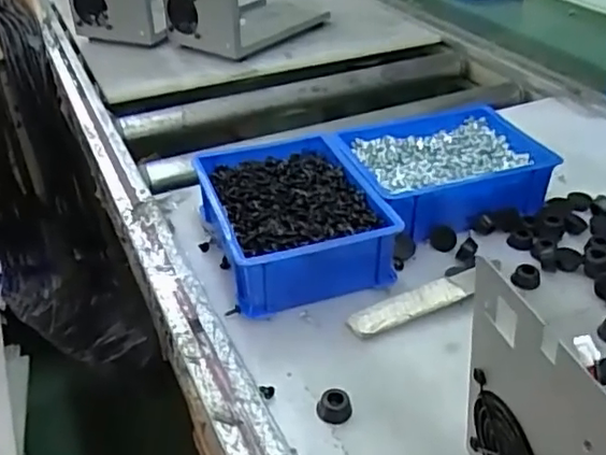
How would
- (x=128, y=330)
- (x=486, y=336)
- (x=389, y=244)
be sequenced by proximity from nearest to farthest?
1. (x=486, y=336)
2. (x=389, y=244)
3. (x=128, y=330)

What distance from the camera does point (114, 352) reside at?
144.3 cm

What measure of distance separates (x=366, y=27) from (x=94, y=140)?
2.004 ft

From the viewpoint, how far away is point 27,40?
1.131 metres

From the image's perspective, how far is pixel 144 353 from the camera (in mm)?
1436

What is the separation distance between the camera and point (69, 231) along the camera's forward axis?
4.271 ft

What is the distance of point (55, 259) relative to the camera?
1.338 meters

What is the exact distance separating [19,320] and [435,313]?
1147 millimetres

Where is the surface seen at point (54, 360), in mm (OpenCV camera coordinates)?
(-565, 303, 1469)

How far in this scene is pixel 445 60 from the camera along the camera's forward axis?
43.53 inches

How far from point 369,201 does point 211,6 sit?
21.91 inches

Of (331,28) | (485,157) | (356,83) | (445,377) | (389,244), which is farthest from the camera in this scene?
(331,28)

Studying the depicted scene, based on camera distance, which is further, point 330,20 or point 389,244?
point 330,20

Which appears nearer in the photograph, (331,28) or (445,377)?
(445,377)

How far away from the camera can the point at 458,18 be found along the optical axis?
1225 millimetres

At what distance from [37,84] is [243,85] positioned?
1.396ft

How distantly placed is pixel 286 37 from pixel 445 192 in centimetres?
61.3

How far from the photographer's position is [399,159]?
26.64 inches

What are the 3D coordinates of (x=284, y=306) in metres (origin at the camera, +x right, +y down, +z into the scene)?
(-0.016, 0.068, 0.552)

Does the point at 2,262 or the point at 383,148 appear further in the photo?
the point at 2,262

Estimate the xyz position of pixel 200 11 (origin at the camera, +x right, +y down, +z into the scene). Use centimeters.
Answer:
(-16.1, -34.0, 100.8)

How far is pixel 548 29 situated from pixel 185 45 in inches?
27.23

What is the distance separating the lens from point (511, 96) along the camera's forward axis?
987mm
